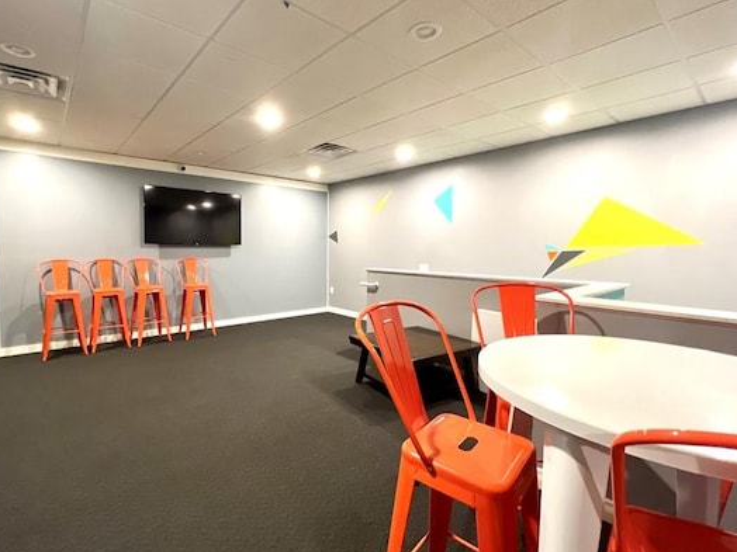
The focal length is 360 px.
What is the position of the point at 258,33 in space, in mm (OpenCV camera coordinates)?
(-611, -1334, 1900)

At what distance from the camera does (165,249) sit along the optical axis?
16.0 feet

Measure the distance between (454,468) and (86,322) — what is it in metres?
4.97

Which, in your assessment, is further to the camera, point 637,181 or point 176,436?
point 637,181

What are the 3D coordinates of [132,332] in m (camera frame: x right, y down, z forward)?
(-3.17, 0.75, 4.63)

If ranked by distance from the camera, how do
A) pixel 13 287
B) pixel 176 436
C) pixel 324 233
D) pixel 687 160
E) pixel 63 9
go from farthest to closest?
pixel 324 233, pixel 13 287, pixel 687 160, pixel 176 436, pixel 63 9

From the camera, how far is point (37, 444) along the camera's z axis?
7.05ft

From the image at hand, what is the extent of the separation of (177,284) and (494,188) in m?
4.47

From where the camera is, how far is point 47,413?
8.35 ft

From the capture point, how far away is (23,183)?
3.79 metres

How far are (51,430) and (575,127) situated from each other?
5.03 metres

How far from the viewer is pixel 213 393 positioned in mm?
3012

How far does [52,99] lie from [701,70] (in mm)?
4663

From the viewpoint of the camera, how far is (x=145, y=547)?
147cm

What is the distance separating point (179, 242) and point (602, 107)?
16.6 feet

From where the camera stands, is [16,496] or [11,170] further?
[11,170]

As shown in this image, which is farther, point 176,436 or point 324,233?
point 324,233

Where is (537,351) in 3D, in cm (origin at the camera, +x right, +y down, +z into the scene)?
(54, 24, 123)

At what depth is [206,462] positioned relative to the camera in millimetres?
2062

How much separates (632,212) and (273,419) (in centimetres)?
362

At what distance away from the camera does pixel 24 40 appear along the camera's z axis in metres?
1.85

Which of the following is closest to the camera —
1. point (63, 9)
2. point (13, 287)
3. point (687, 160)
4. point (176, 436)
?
point (63, 9)

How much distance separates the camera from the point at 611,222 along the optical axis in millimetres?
3631
